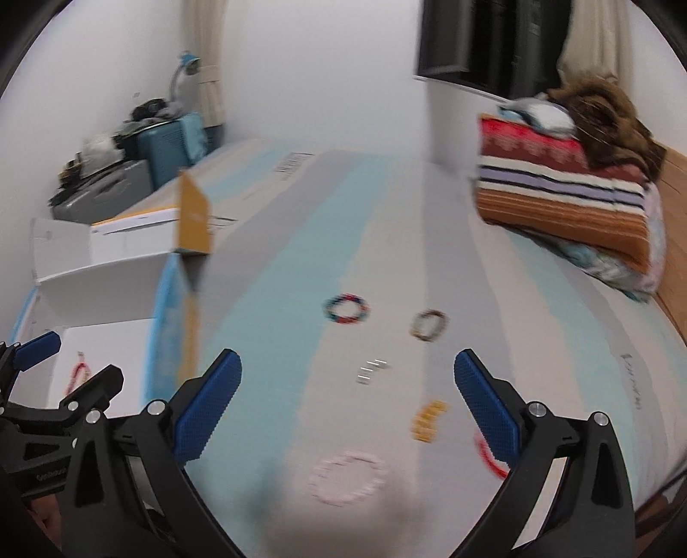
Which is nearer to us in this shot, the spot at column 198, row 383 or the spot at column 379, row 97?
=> That would be the spot at column 198, row 383.
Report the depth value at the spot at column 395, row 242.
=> I'd estimate 23.8 inches.
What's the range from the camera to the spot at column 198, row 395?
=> The camera is 2.8 inches from the spot at column 198, row 395.
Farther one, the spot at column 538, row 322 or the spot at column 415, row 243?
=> That's the spot at column 415, row 243.
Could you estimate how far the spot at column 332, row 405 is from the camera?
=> Depth: 11.5 inches.
